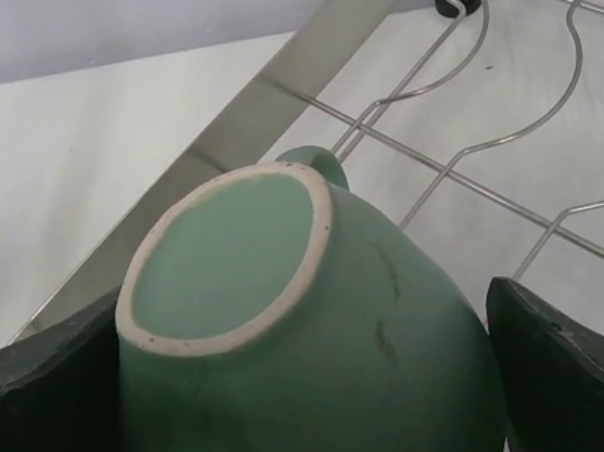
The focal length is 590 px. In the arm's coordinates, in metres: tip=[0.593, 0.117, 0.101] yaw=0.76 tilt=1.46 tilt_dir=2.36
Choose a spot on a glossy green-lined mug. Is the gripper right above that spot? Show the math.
Glossy green-lined mug: pixel (316, 421)
Spot straight below the gripper: (326, 293)
Offset right in the image ~ 0.012 m
Offset up in the image ~ -0.043 m
Image right, in the arm's axes = (cos(yaw), sin(yaw)) = (cos(0.76), sin(0.76)) = (0.725, 0.689)
Image up, in the arm's axes = (-sin(yaw), cos(yaw)) = (-0.689, 0.725)
Move = offset right * image right + offset up * image up = 0.012 * (0.725, 0.689) + (-0.043) * (-0.689, 0.725) = (0.038, -0.023) m
New position = tip + move = (0.593, 0.117) + (0.038, -0.023) = (0.631, 0.094) m
Distance to move = sqrt(0.038**2 + (-0.023)**2) = 0.044 m
Lined up (within 0.02 m)? 0.044 >= 0.02, so no
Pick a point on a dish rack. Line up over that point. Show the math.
Dish rack: pixel (586, 146)
Spot straight below the gripper: (326, 293)
Offset right in the image ~ 0.088 m
Offset up in the image ~ 0.086 m
Image right, in the arm's axes = (cos(yaw), sin(yaw)) = (cos(0.76), sin(0.76)) = (0.725, 0.689)
Image up, in the arm's axes = (-sin(yaw), cos(yaw)) = (-0.689, 0.725)
Move = offset right * image right + offset up * image up = 0.088 * (0.725, 0.689) + 0.086 * (-0.689, 0.725) = (0.005, 0.123) m
New position = tip + move = (0.593, 0.117) + (0.005, 0.123) = (0.598, 0.240) m
Distance to move = sqrt(0.005**2 + 0.123**2) = 0.123 m
Lined up to begin with (within 0.02 m)? 0.123 >= 0.02, so no
